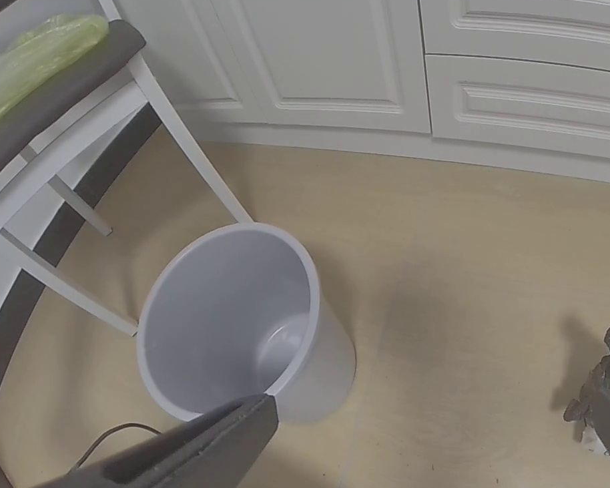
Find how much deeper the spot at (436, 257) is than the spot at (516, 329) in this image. ~12.3 cm
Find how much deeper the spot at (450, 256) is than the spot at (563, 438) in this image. ~22.0 cm
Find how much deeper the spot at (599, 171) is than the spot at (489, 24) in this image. ~10.0 cm
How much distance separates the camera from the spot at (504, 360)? ~43.8 cm
